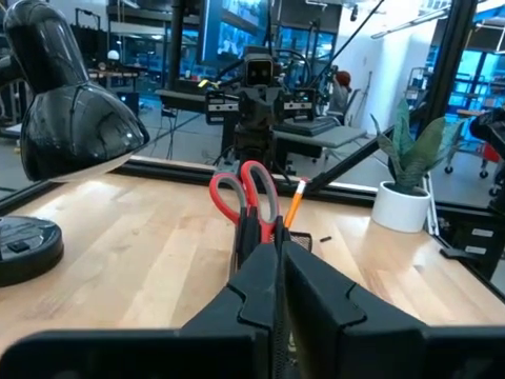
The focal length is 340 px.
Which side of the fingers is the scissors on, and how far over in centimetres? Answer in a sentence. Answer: My estimate is 1.0 centimetres left.
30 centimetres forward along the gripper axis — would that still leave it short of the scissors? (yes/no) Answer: no
